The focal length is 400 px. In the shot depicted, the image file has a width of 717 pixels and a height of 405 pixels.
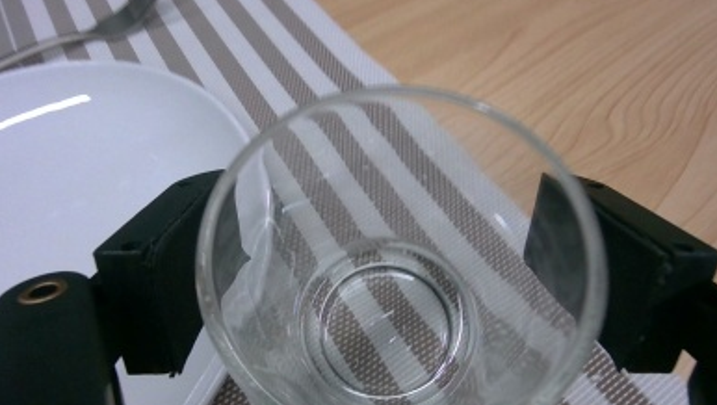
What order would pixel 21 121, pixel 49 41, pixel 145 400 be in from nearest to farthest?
1. pixel 145 400
2. pixel 21 121
3. pixel 49 41

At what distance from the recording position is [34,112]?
0.193 meters

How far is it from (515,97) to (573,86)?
31 millimetres

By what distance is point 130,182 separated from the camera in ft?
0.592

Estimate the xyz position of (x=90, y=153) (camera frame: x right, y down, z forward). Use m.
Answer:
(-0.125, -0.023, 0.187)

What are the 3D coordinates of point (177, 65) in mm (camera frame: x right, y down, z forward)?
(-99, -75, 222)

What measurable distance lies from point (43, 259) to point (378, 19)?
0.683ft

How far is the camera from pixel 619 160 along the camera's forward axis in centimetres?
18.3

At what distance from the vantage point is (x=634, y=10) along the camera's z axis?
23.4cm

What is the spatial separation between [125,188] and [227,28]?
0.115 m

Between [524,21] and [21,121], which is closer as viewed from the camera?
[21,121]

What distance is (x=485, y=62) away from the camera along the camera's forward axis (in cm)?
21.9

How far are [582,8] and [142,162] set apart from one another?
0.256 metres

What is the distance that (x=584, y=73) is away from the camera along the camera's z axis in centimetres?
21.1

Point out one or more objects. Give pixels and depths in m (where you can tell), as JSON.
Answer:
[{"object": "white plate", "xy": [69, 164], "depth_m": 0.185}, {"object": "clear glass", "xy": [402, 266]}]

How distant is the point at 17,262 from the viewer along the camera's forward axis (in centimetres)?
16.7

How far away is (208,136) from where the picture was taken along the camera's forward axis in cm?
17.9
